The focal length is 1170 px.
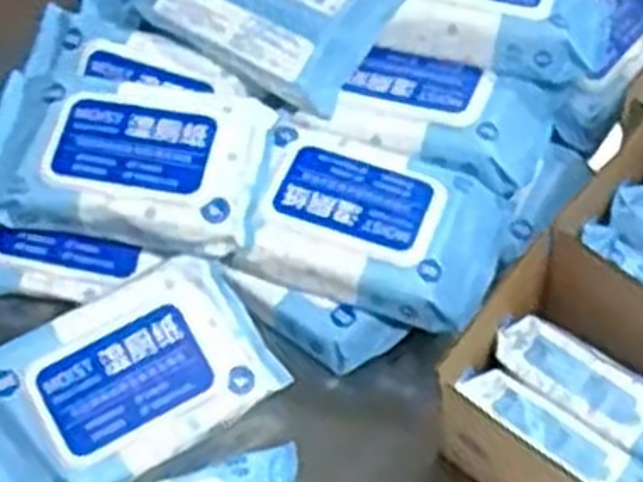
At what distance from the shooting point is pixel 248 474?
2.313ft

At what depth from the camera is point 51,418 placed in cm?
71.7

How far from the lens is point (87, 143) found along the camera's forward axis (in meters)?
0.76

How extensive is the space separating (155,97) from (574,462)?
14.37 inches

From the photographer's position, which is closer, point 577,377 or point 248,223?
point 577,377

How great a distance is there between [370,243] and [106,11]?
333 mm

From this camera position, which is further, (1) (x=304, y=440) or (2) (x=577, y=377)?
(1) (x=304, y=440)

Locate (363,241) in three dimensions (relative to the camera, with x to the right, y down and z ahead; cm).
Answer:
(2.7, 0.1, 74.2)

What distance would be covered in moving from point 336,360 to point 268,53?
0.21 meters

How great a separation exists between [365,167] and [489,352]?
0.573 ft

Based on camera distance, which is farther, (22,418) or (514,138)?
(514,138)

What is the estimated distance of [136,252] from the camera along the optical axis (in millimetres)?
776

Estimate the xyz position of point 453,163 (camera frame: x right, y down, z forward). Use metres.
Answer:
(0.089, -0.052, 0.781)

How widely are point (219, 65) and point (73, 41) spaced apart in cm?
11.5

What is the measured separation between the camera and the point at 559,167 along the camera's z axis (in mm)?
825

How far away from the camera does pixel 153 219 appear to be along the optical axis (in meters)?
0.73

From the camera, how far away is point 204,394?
0.72m

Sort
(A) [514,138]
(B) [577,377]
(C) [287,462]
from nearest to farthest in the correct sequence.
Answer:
(B) [577,377] < (C) [287,462] < (A) [514,138]

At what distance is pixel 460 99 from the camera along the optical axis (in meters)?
0.81

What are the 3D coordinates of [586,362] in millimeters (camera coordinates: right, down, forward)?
(151, 69, 658)

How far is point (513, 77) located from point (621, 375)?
0.26 m

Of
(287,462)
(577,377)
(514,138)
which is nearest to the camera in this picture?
(577,377)

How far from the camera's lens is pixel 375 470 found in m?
0.76
